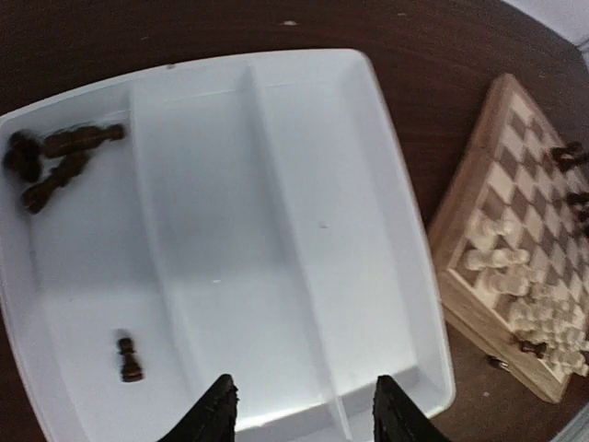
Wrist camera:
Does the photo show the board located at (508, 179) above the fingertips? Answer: Yes.
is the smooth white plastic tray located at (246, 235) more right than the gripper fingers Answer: No
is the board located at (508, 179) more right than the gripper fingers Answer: Yes
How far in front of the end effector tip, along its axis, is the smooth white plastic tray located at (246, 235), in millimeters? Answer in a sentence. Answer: Measured along the approach axis, the fingertips are short of the smooth white plastic tray located at (246, 235) by 118 mm.
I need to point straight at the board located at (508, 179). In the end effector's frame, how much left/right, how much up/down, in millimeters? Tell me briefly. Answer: Move 191 mm right and 29 mm up.
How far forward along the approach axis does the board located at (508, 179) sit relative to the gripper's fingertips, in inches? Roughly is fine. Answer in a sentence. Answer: Moving straight along its axis, the tool tip reaches the level of the board located at (508, 179) after 7 in.
